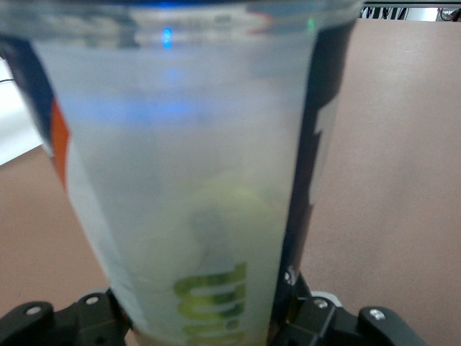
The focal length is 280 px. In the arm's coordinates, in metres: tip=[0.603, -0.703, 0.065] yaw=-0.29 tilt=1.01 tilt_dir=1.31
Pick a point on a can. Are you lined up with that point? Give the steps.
Can: pixel (187, 165)
Going straight down, the gripper lands at: (225, 332)
Error right in the picture ≈ 0.008 m (as if seen from straight overhead; perspective puts the point's pixel left of the landing spot)
Error up in the picture ≈ -0.043 m (as if seen from straight overhead; perspective puts the point's pixel above the landing spot)
Picture right, in the arm's axes = (cos(yaw), sin(yaw)) = (cos(-0.29), sin(-0.29)) = (0.958, -0.286)
Picture up, in the arm's axes = (-sin(yaw), cos(yaw)) = (0.286, 0.958)
Move = error right * picture right + error up * picture up = 0.008 * (0.958, -0.286) + (-0.043) * (0.286, 0.958) = (-0.005, -0.043) m
New position = tip + move = (0.603, -0.703) + (-0.005, -0.043) = (0.598, -0.746) m
Length of the move = sqrt((-0.005)^2 + (-0.043)^2) = 0.043 m
Lined up (within 0.02 m)? 0.043 >= 0.02, so no
